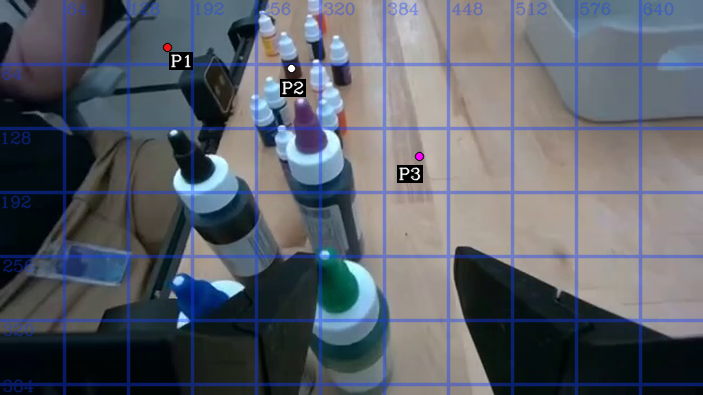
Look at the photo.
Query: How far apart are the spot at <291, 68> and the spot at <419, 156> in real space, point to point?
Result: 18.1 cm.
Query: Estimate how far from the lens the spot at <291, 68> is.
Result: 37.9 cm.
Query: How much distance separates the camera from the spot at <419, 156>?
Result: 29.4 cm.
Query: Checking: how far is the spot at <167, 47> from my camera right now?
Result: 243.5 cm.
